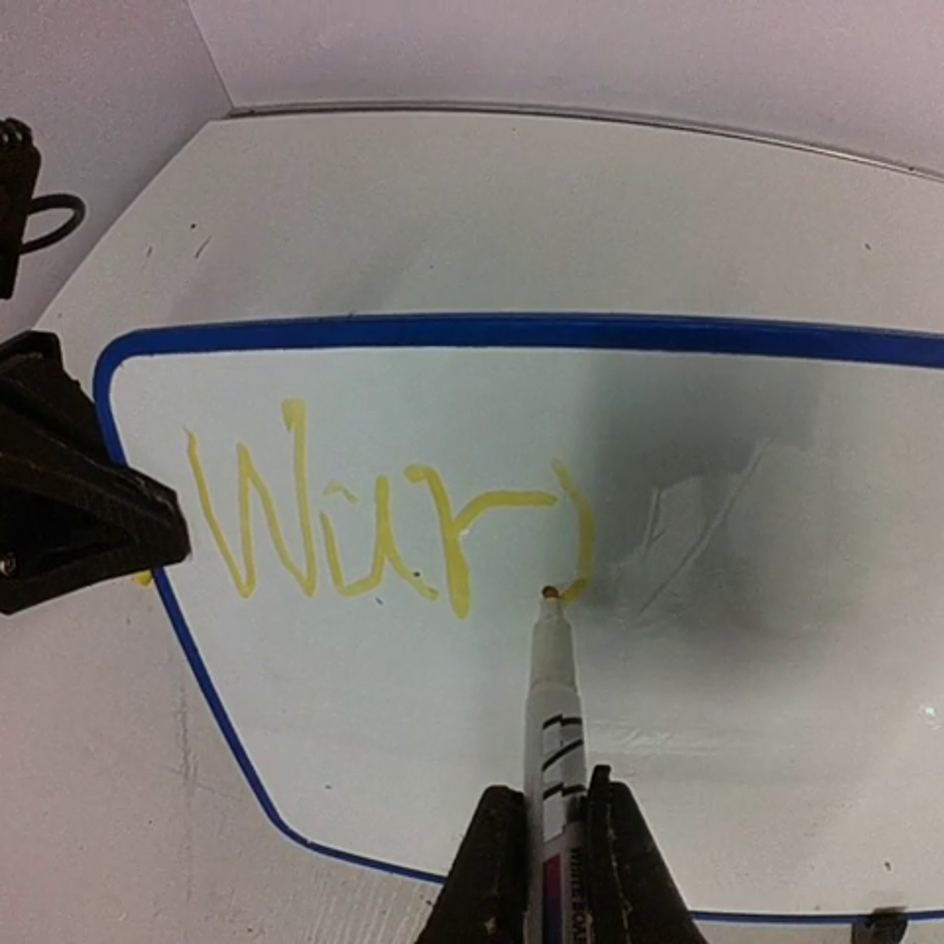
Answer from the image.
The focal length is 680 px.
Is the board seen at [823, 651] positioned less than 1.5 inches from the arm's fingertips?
no
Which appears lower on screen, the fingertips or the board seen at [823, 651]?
the fingertips
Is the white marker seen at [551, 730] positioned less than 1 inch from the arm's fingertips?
yes
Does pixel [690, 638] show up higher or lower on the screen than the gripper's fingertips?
higher
